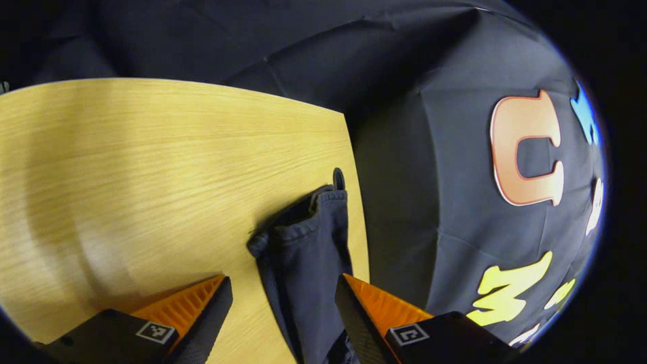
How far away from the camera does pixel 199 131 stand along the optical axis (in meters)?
0.129

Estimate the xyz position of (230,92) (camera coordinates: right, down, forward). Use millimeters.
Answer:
(-78, -90, 163)

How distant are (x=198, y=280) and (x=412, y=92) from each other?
50.0 cm

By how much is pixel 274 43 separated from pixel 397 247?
0.622m

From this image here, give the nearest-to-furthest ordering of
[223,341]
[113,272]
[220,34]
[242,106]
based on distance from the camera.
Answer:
1. [113,272]
2. [223,341]
3. [242,106]
4. [220,34]

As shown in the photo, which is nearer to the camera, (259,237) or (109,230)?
(109,230)

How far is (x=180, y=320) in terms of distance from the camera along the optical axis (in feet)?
0.209

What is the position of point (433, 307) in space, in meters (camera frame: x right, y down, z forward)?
(0.349, 0.405, 0.485)

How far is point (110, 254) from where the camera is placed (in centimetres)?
6.1

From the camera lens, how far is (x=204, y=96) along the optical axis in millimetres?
136

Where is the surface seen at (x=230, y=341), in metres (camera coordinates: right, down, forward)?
(-0.067, 0.143, 0.115)

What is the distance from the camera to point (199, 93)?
0.131 metres

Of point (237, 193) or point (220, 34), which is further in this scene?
point (220, 34)

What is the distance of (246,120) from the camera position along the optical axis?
179 millimetres

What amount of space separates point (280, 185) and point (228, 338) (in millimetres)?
169

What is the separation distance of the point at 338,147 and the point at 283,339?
1.200 ft

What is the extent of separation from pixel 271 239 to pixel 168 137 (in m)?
0.114

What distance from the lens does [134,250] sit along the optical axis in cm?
7.5

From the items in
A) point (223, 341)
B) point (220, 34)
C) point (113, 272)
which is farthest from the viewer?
point (220, 34)

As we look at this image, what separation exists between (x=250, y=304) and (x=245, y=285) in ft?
0.072

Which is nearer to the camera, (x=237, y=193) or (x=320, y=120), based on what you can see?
(x=237, y=193)

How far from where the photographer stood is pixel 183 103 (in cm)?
11.7

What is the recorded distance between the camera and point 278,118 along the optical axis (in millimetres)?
232
